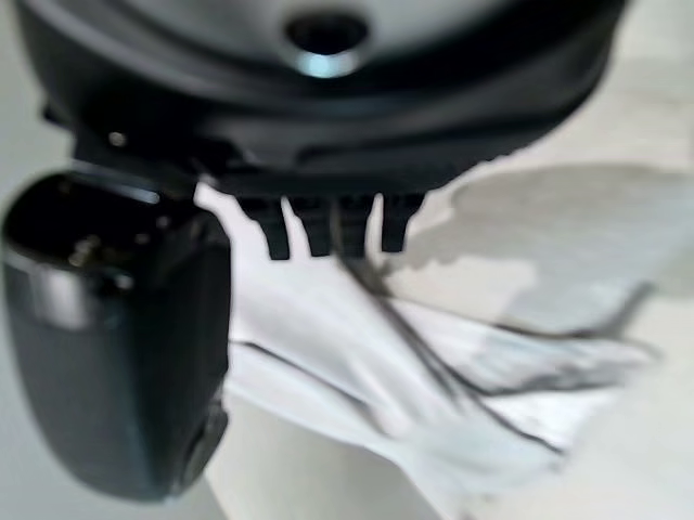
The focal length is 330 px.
### Which is nearer to the camera, would you say: pixel (x=580, y=379) or pixel (x=667, y=160)? Reply in plain English.
Pixel (x=667, y=160), I think.

### what is distance between pixel (x=667, y=160) and pixel (x=565, y=127)
Reply in plain English.
Around 49 mm.

### How far off is pixel (x=580, y=379) from pixel (x=620, y=398)? Reply in plain English.
About 99 mm apart.

### Depth of pixel (x=473, y=257) from the viewer? Reply in plain English.
Roughly 202 mm.

### depth of pixel (x=292, y=387)
Reply in plain English.
That's 272 mm.

### how far is pixel (x=473, y=257) from pixel (x=292, y=387) in real life
Reply in plain English.
Approximately 177 mm.

### Are the camera and pixel (x=620, y=398) separated by more than 200 mm?
yes

### does the camera sit more than 130 mm from pixel (x=503, y=260)
yes

